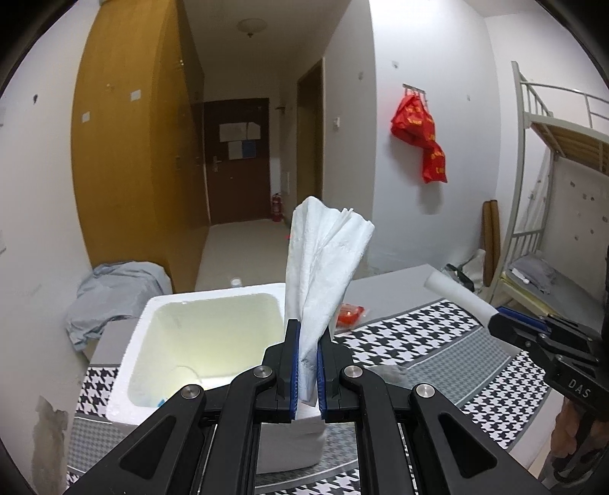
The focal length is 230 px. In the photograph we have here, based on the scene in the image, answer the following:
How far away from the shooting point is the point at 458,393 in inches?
10.82

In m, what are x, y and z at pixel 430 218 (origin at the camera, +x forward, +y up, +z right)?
(1.555, 0.344, 0.928)

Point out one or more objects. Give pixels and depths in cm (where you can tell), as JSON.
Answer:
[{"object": "open white foam box", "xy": [198, 305], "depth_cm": 25.1}, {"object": "bunk bed", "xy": [552, 190]}]

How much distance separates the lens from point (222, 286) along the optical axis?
6.427 feet

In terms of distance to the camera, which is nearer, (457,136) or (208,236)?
(457,136)

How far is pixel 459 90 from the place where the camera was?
1.15 meters

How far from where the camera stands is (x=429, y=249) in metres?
1.68

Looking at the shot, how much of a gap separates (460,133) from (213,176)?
10.952 ft

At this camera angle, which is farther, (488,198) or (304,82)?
(304,82)

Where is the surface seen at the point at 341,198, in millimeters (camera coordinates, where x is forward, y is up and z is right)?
(1757, 517, 270)

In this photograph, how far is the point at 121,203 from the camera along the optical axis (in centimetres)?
98.6

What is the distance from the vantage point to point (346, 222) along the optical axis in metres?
0.14

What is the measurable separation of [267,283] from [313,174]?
1.47 meters

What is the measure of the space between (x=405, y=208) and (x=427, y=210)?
9.01 inches

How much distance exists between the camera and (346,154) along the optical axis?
1551 millimetres

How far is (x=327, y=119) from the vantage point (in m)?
1.72

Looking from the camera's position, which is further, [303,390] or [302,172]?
[302,172]

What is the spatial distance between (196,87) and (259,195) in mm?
2022
